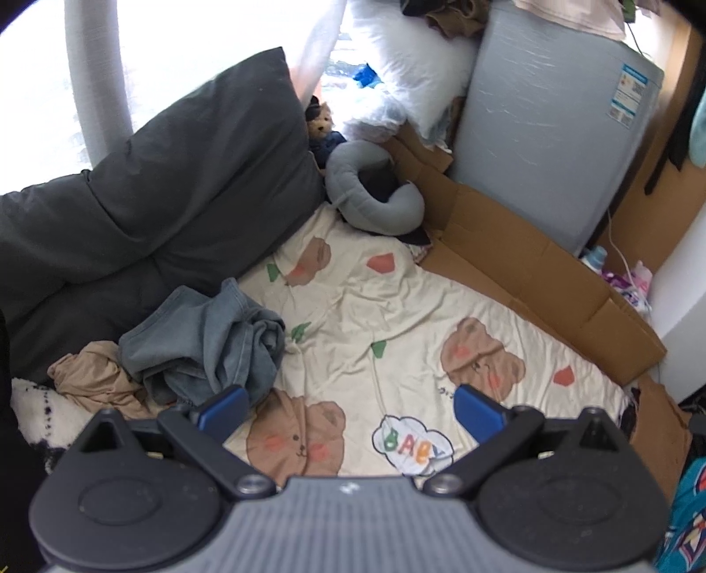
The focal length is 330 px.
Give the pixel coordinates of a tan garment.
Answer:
[93, 378]

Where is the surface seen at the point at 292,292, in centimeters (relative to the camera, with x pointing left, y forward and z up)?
(13.5, 77.4, 5.3)

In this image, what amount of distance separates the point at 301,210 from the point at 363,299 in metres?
0.271

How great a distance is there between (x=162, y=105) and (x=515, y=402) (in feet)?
3.306

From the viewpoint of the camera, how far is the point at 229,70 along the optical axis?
0.526 meters

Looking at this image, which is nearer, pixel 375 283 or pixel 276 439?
pixel 276 439

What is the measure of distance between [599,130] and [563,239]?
0.324 metres

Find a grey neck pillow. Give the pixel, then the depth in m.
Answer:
(375, 193), 0.829 m

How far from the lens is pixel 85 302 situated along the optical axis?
0.482 meters

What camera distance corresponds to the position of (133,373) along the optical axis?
509 millimetres

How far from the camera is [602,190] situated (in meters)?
0.580

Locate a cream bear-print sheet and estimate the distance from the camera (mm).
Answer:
(398, 317), 765 mm

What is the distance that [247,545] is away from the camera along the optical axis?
4.4cm

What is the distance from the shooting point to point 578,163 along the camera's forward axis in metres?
0.584

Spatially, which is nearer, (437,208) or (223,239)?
(223,239)

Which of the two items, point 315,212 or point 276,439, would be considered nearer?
point 276,439

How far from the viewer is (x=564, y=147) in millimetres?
587

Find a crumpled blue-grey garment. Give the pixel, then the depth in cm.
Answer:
(208, 344), 53.5 cm

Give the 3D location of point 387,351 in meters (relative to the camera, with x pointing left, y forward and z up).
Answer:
(-0.085, 0.720, -0.080)

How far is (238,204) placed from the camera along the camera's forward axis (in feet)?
2.168

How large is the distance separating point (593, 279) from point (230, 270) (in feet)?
2.958

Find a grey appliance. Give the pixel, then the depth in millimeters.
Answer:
(551, 124), 571 millimeters
